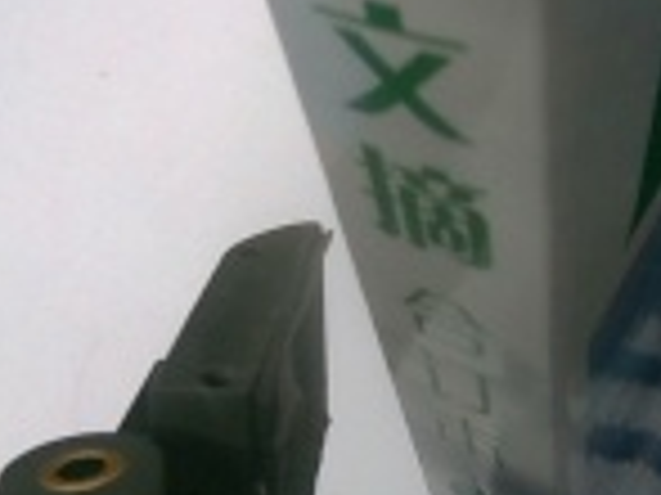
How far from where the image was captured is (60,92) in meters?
0.38

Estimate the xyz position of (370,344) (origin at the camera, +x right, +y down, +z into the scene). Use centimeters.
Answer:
(1.3, 2.9, 29.4)

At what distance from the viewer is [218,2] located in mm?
390

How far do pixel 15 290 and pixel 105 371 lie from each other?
0.05m

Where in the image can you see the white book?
(483,146)

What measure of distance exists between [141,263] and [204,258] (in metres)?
0.02

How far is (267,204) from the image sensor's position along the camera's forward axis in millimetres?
331

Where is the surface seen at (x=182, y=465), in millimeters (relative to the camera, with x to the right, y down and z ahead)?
(-11, 16, 73)

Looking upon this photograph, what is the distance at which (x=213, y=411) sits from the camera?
72mm

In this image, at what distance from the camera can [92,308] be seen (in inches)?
12.58

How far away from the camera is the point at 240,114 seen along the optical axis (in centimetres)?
35.6

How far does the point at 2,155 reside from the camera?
0.36 metres

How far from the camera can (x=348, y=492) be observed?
0.27 meters
